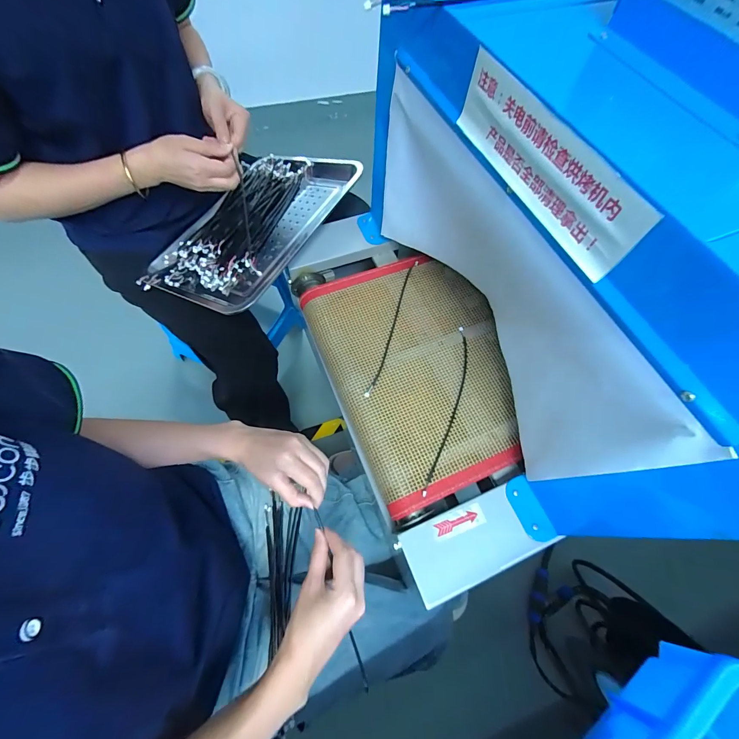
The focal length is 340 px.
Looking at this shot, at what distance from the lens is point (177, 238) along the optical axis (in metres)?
0.646

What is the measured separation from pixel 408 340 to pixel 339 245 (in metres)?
0.225

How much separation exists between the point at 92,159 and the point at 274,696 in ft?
2.375

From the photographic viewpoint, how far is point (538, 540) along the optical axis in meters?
0.421

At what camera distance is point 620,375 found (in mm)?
275

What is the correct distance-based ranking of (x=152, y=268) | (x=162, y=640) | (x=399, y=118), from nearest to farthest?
1. (x=162, y=640)
2. (x=399, y=118)
3. (x=152, y=268)

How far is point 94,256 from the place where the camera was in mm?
651

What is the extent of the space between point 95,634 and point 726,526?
436 mm

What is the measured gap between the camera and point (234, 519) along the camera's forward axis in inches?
18.90

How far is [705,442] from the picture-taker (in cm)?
22.2

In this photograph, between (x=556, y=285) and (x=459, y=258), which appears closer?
(x=556, y=285)

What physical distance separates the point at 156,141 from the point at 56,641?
0.602 metres

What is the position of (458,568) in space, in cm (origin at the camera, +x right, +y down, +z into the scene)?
(10.8, 24.0, 40.8)

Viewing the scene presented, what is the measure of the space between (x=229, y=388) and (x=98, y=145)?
44.5 centimetres

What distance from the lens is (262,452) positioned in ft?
1.197

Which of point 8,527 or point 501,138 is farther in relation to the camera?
point 501,138

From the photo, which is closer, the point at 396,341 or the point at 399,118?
the point at 399,118

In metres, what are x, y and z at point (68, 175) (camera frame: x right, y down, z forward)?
(-0.448, -0.290, 0.504)

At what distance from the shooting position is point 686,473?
0.241 meters

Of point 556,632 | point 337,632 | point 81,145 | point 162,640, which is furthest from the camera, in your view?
point 556,632

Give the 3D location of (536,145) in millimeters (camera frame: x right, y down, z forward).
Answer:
(132, -177, 266)

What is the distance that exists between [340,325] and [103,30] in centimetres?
53.0

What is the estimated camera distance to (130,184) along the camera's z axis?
1.731ft
